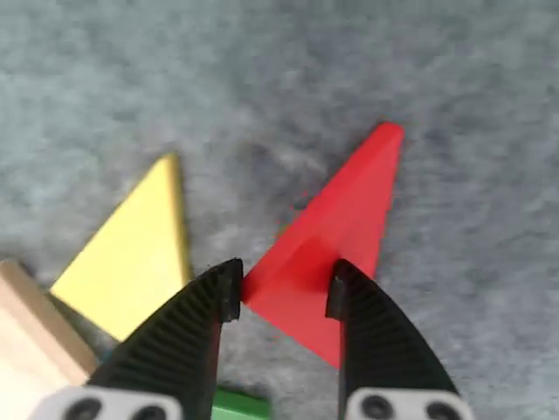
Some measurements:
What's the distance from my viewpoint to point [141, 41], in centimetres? 11.0 centimetres.
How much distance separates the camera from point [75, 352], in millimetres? 158 millimetres.
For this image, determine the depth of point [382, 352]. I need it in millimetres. 87 millimetres.
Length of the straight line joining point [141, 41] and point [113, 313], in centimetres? 9.7 centimetres.
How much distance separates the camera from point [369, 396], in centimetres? 7.4 centimetres.
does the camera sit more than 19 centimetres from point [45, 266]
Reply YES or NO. NO.
